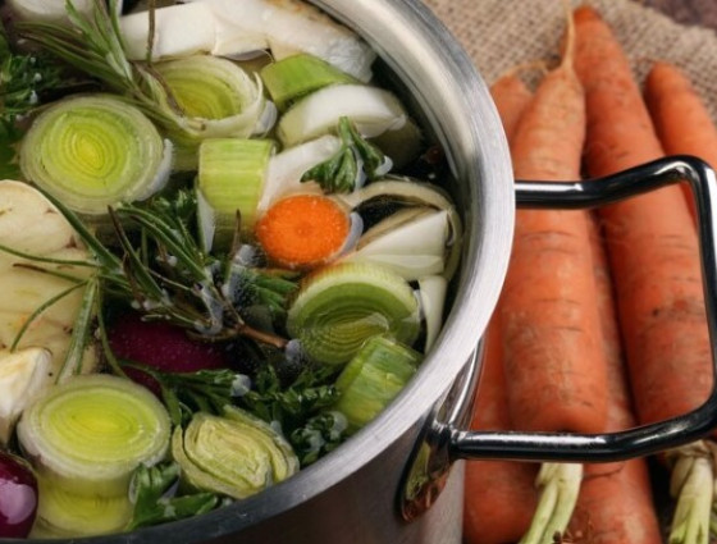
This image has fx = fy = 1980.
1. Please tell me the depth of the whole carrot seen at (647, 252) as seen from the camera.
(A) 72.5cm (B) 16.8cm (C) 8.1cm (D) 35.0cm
A
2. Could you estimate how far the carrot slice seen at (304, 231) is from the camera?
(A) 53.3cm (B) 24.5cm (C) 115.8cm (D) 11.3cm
A
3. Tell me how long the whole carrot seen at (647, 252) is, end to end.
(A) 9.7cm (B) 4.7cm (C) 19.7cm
C
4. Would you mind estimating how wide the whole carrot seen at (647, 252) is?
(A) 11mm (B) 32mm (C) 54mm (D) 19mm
B
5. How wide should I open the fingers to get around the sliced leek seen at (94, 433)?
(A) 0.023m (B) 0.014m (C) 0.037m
C
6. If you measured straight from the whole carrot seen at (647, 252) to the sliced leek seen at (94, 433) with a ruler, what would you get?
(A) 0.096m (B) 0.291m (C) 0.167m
B
